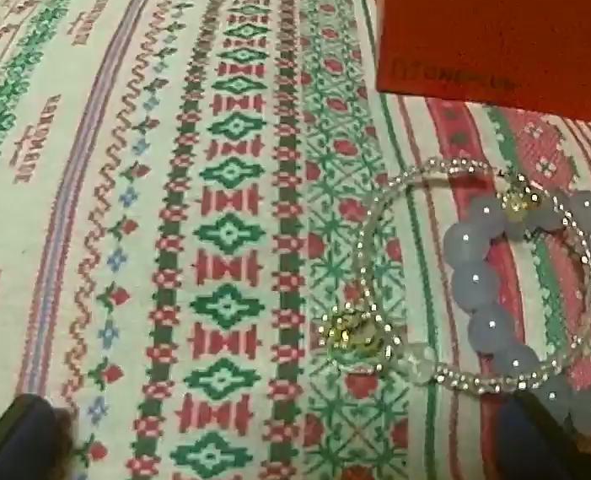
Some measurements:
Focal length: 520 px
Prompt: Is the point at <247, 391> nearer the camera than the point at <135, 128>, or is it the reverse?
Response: the point at <247, 391>

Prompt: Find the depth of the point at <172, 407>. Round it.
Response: 10cm

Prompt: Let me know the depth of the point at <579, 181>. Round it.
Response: 14cm

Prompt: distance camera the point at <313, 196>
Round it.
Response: 14cm

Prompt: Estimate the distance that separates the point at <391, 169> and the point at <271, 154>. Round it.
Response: 3cm

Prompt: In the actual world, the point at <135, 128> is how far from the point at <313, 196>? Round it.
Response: 6cm

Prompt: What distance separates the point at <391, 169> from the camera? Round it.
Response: 14cm

